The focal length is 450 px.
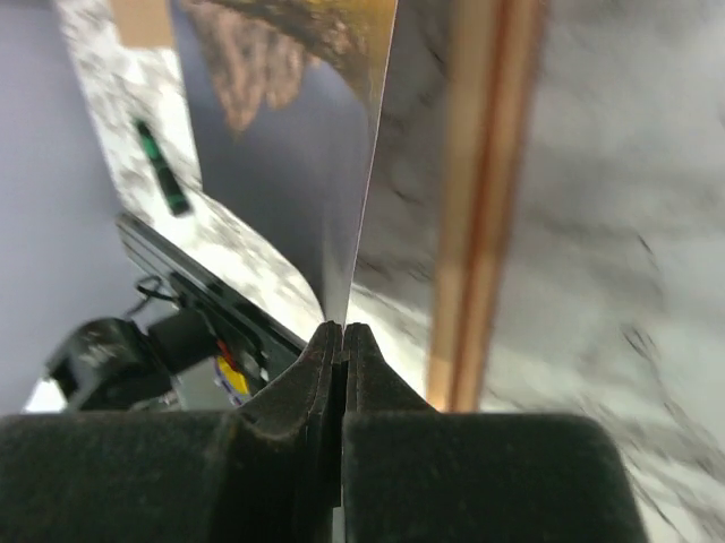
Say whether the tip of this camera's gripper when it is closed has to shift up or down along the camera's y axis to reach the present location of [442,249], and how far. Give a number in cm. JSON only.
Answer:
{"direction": "up", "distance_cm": 3.1}

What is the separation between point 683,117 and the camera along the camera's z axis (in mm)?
119

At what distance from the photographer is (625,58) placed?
0.123 meters

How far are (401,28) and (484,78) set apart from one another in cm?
4.1

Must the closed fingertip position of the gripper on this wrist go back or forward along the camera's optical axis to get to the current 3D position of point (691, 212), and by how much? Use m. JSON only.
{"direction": "back", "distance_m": 0.023}

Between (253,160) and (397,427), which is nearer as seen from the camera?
(397,427)

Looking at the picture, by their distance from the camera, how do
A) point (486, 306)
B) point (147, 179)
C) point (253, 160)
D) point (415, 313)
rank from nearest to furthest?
point (486, 306)
point (415, 313)
point (253, 160)
point (147, 179)

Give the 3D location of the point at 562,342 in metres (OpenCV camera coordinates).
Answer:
(0.078, 0.027, 0.176)

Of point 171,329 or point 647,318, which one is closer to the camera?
point 647,318

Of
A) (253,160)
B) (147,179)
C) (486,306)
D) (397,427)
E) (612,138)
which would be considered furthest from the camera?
(147,179)

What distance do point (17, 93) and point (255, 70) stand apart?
0.456 m

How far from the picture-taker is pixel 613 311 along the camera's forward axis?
0.509 ft

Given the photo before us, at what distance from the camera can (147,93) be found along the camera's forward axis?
38.3 cm

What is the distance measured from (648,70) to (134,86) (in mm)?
419

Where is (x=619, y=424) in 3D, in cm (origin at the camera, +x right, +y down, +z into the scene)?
(9.9, 5.9, 17.1)

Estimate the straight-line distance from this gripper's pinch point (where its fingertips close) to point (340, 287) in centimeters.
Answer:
5.4

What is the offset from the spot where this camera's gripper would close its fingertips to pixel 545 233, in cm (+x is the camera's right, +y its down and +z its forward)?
(7.2, -3.5, 1.4)

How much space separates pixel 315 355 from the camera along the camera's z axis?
0.109 metres

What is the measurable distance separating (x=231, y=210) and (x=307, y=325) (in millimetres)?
111

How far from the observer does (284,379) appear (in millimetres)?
94

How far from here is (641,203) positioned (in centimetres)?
13.5

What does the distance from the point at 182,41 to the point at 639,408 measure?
33.8cm

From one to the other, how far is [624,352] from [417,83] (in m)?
0.128

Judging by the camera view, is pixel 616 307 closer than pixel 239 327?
Yes

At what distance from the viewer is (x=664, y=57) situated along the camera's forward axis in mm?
117

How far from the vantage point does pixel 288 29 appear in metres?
0.218

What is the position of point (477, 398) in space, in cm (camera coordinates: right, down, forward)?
(5.7, 6.4, 22.7)
